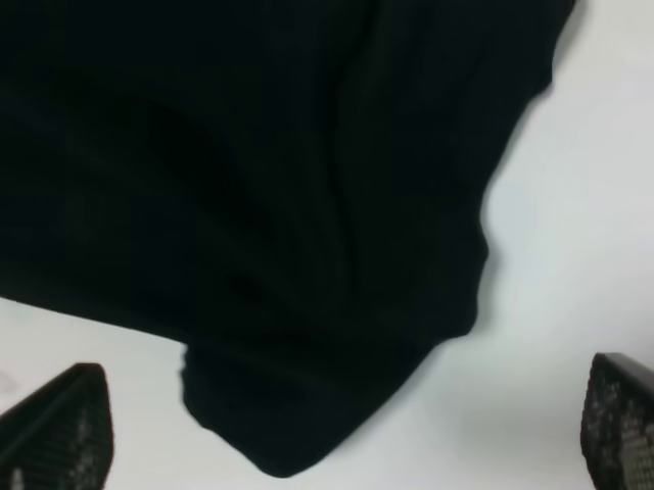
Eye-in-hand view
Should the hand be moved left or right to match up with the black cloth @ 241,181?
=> left
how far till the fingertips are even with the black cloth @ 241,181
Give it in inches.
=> 7.1 in
